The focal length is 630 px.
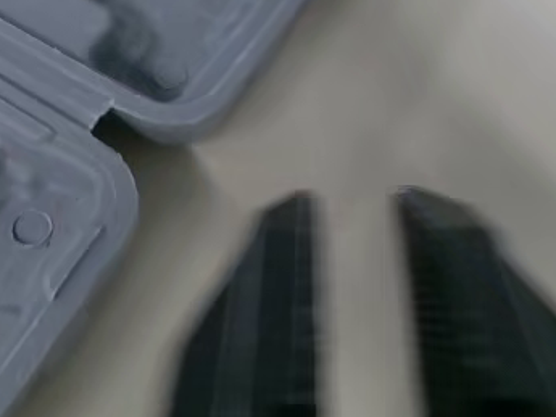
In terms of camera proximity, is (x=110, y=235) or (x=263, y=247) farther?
(x=110, y=235)

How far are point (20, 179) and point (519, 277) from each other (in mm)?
106

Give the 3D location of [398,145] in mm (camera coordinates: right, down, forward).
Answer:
(29, -16, 154)

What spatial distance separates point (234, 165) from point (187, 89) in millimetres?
22

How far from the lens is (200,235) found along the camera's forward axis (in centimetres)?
13.9

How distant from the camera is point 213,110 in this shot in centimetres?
14.6

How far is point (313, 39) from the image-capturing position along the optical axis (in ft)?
0.529

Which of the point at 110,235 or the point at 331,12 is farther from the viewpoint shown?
the point at 331,12

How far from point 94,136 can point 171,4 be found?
41 mm

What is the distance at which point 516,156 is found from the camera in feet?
0.520

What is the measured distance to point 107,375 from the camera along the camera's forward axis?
0.415ft

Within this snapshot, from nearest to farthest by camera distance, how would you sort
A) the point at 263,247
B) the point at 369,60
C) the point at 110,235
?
the point at 263,247, the point at 110,235, the point at 369,60

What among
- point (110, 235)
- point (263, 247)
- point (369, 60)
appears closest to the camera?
point (263, 247)

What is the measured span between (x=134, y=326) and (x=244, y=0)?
0.086 metres

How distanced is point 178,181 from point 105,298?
0.030m

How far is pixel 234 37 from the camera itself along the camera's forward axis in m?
0.158

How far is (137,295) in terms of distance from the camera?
133mm

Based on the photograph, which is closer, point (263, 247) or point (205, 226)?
point (263, 247)

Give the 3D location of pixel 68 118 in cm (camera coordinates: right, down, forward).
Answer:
(-4.7, -2.0, 14.2)

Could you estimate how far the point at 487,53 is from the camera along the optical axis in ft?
0.551

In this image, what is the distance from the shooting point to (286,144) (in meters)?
0.149

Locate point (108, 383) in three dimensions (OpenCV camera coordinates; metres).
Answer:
(-0.033, 0.034, 0.126)
